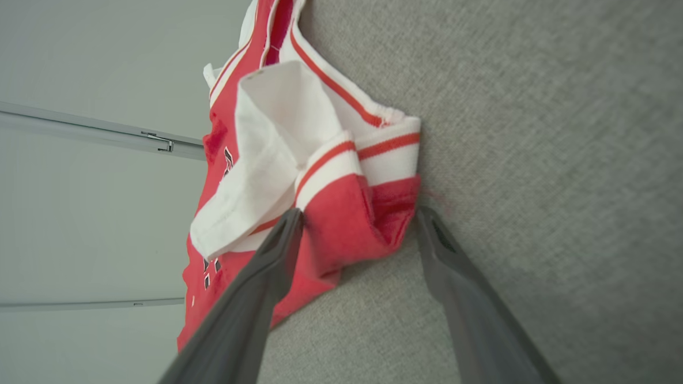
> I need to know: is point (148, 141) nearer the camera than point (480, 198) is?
No.
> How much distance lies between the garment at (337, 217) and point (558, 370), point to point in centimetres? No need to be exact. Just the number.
7
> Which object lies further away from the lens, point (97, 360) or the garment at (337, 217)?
point (97, 360)
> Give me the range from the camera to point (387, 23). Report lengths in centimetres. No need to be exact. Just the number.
11
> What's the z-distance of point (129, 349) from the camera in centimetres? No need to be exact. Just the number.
115
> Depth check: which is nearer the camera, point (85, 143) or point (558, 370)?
point (558, 370)
